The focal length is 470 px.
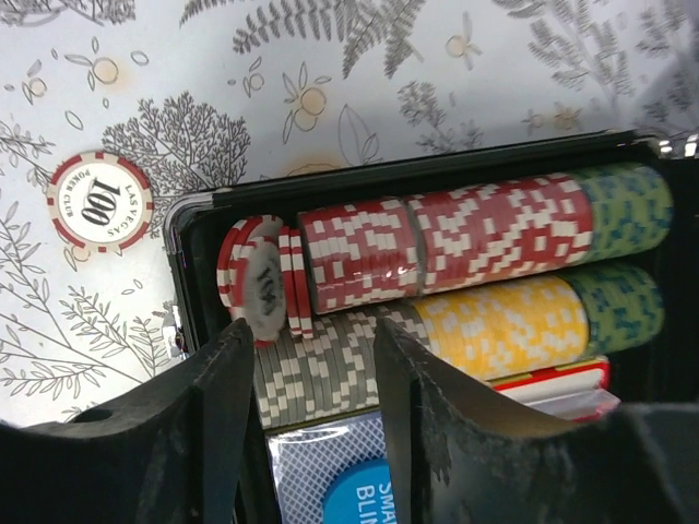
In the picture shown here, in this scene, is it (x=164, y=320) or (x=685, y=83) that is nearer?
(x=164, y=320)

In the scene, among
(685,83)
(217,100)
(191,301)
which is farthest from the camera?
(685,83)

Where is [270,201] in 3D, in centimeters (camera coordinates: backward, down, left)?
(-17.0, -2.2, 2.9)

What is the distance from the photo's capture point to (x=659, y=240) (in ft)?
0.65

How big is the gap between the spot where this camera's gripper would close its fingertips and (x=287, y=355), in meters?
0.03

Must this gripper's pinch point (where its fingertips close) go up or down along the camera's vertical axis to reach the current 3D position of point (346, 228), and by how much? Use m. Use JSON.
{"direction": "up", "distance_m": 0.032}

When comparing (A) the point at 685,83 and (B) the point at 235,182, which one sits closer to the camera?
(B) the point at 235,182

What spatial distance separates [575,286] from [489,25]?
4.62 inches

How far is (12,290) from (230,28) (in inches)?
5.42

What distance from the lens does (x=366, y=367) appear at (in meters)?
0.18

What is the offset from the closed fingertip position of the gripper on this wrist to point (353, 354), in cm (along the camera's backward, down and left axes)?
(-2.8, 1.5, -1.3)

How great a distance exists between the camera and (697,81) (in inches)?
9.46

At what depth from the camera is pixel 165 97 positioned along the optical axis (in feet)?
0.59

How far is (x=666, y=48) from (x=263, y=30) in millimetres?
189

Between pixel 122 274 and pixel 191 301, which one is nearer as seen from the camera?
pixel 191 301

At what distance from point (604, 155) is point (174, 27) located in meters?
0.18

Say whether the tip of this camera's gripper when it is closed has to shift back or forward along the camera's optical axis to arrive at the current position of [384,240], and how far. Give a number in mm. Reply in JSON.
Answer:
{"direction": "forward", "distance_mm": 19}

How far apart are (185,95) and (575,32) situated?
0.570ft

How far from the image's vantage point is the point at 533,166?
0.20 meters

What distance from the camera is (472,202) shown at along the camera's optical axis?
0.18 metres

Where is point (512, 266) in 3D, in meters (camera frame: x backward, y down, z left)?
(-0.185, 0.002, -0.062)

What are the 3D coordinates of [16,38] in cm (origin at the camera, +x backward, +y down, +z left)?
(-16.4, -8.2, 12.2)

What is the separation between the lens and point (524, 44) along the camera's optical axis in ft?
0.70

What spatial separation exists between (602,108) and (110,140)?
220 mm

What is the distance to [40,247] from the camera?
7.14 inches

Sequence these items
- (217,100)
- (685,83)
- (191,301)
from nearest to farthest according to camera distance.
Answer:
1. (191,301)
2. (217,100)
3. (685,83)

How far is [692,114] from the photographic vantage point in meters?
0.24
